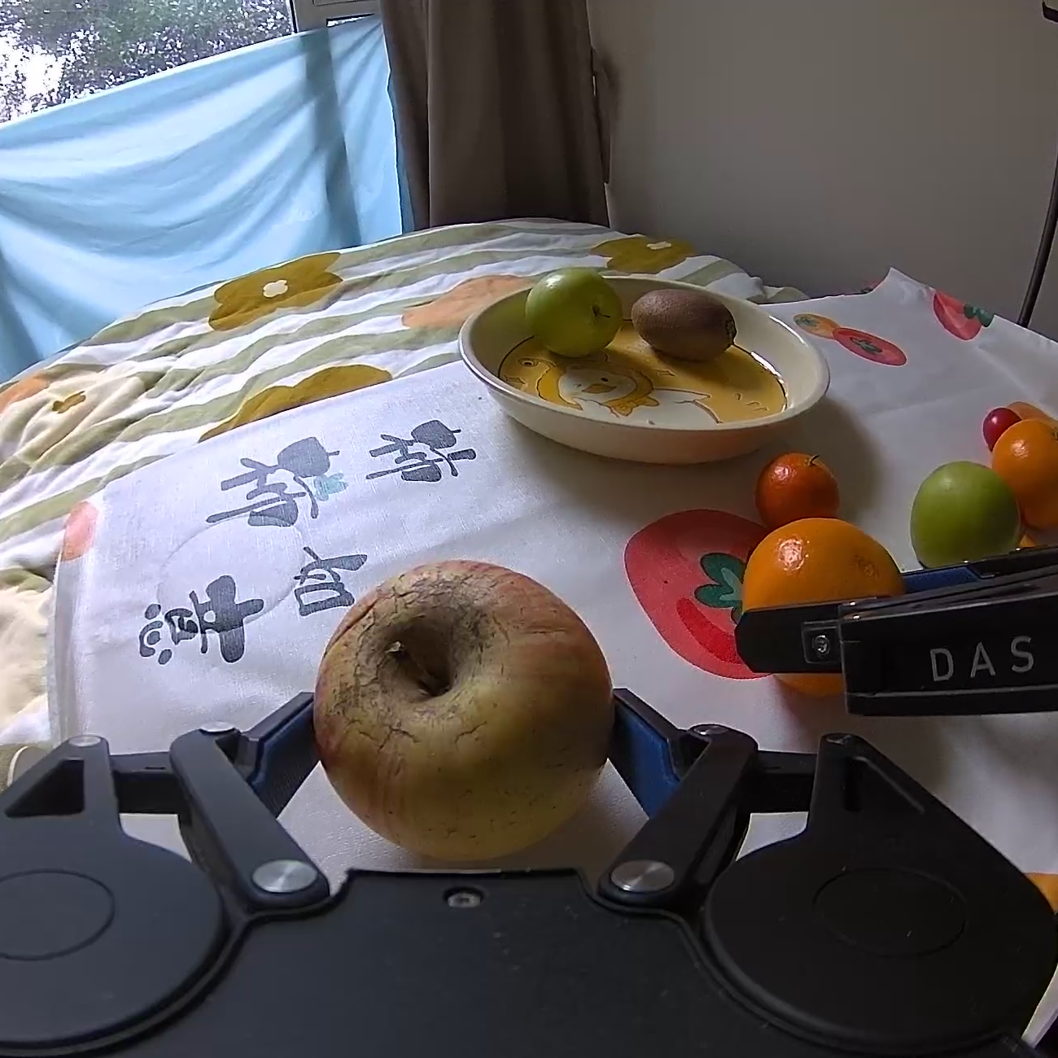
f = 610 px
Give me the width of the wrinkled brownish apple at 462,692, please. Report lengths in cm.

Around 6.6 centimetres, I'd say.

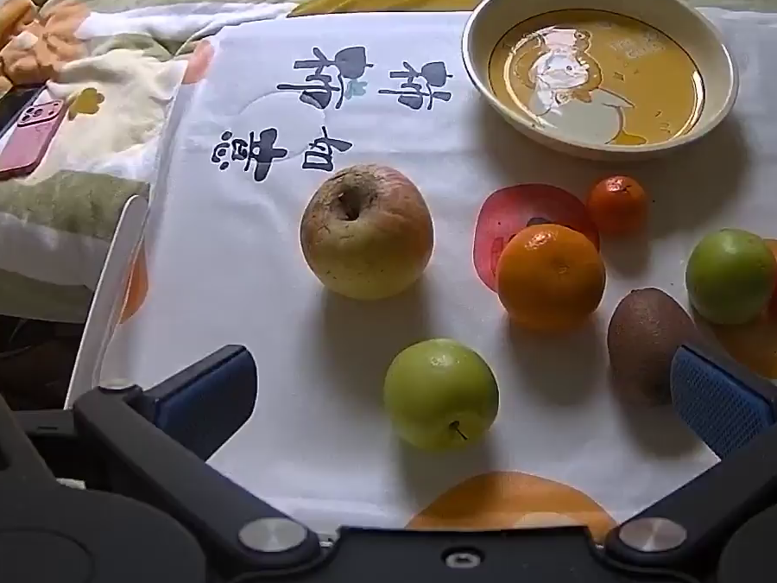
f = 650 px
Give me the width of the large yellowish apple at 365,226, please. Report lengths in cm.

Around 7.1 centimetres, I'd say.

